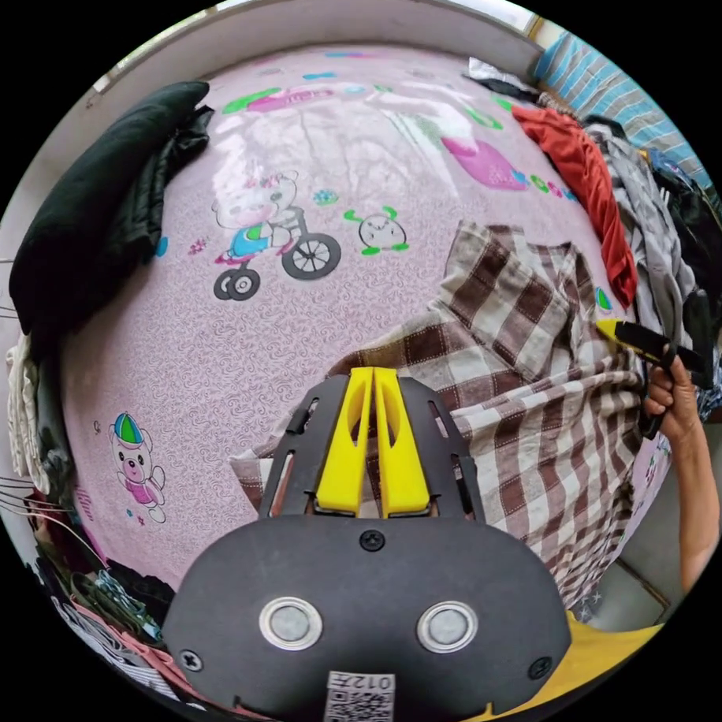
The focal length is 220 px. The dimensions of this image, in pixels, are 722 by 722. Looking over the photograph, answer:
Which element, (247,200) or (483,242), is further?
(247,200)

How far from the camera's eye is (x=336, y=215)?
0.213 metres

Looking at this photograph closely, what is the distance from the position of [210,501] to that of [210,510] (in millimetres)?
13

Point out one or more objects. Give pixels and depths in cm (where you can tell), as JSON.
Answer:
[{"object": "brown plaid shirt", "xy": [520, 366], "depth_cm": 17.9}, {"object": "pink cartoon bedsheet", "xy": [300, 130]}, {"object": "black garment", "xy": [87, 217]}]

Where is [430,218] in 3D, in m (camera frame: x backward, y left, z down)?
(-0.216, -0.078, -0.163)

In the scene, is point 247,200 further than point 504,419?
Yes

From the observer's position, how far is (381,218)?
0.214 meters

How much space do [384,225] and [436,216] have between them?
6.5 centimetres

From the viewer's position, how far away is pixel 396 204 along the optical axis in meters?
0.217

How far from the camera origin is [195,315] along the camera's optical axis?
0.650 feet

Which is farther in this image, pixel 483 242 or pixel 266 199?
pixel 266 199

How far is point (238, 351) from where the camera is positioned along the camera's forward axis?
0.646 ft

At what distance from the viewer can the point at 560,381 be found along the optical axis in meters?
0.174

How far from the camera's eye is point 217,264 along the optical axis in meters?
0.204

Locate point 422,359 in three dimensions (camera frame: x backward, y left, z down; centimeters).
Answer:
(-18.5, -5.2, -0.2)

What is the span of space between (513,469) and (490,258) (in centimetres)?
19.8

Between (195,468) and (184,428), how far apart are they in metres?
0.045

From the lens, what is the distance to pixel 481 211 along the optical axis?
8.72 inches
